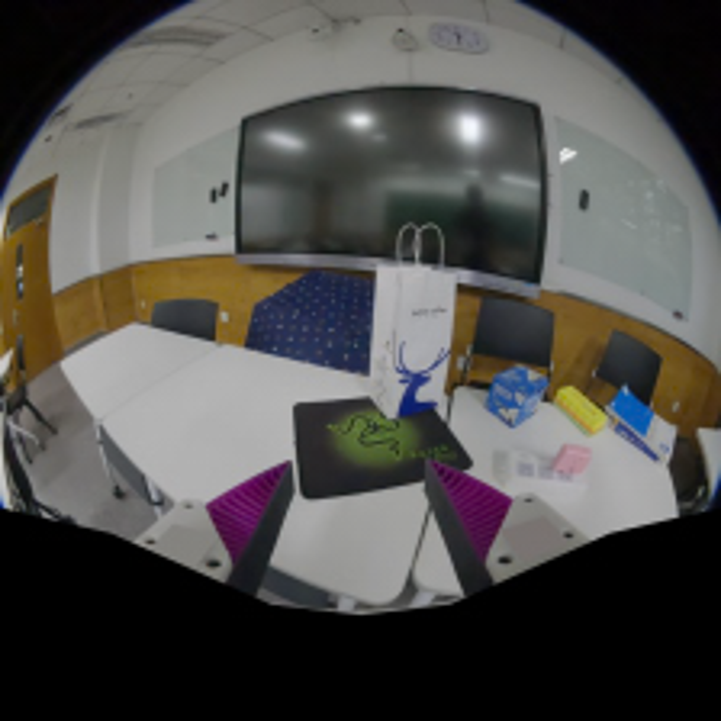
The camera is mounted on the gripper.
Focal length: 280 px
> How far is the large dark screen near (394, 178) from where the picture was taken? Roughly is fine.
125 centimetres.
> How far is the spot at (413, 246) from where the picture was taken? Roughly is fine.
139 centimetres.
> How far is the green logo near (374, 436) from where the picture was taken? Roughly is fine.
51 centimetres.
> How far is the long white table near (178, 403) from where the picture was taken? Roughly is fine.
55 centimetres.
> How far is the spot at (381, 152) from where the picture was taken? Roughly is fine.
119 centimetres.
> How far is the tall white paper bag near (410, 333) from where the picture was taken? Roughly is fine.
49 centimetres.
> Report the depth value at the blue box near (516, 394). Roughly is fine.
51 centimetres.
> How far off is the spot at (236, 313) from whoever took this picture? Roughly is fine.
211 centimetres.
